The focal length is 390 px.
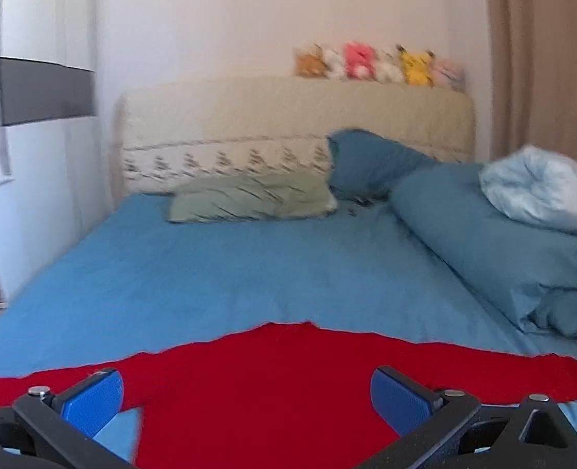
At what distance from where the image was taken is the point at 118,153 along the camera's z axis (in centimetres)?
185.3

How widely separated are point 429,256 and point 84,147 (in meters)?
1.57

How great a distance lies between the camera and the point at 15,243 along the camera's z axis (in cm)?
103.7

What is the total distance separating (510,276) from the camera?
711 mm

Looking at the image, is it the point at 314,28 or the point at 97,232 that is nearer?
the point at 97,232

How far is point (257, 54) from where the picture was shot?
180.6 centimetres

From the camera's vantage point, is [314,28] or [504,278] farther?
[314,28]

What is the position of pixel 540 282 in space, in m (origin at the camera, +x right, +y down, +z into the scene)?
(0.524, 0.078, 0.662)

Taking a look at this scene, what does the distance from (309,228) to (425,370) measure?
2.593 feet

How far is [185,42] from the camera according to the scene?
5.833 feet

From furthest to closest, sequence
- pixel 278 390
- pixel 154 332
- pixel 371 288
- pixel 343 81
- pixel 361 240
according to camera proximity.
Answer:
pixel 343 81 → pixel 361 240 → pixel 371 288 → pixel 154 332 → pixel 278 390

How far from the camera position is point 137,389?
529 millimetres

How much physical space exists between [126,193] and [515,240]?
5.733ft

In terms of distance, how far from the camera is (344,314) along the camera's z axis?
773 mm

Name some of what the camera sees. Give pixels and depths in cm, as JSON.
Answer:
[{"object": "bed", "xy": [199, 281], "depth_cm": 91.4}, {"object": "headboard", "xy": [292, 121], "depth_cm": 176.6}]

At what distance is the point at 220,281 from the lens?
916 mm

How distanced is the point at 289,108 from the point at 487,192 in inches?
41.86

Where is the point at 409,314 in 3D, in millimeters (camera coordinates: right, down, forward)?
(260, 163, 774)
